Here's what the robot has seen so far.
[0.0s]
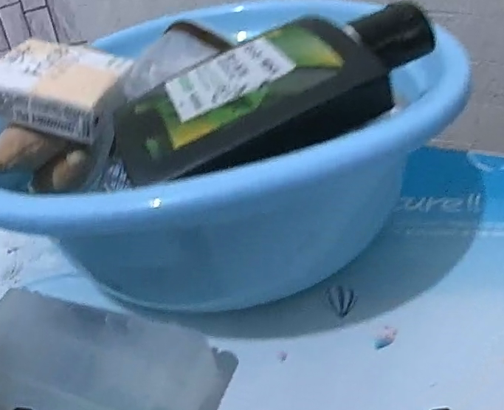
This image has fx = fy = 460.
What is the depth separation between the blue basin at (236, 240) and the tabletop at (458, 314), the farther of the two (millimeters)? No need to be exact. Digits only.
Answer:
31
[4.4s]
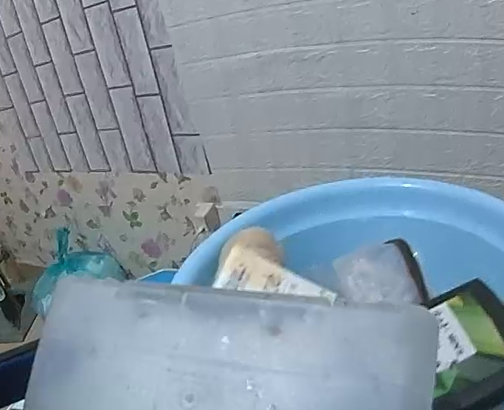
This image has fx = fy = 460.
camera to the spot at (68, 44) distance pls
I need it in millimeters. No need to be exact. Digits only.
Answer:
926
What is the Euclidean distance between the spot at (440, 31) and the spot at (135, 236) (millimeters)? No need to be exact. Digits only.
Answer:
896
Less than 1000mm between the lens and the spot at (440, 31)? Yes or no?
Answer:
Yes
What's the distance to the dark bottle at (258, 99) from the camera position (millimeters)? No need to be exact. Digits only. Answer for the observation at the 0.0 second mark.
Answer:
141
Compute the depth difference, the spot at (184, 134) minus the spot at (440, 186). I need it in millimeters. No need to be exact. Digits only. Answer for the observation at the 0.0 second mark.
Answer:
-122
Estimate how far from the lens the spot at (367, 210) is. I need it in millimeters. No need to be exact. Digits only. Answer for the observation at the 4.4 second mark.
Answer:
358
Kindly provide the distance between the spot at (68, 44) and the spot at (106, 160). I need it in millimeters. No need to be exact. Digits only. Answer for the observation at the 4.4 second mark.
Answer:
305
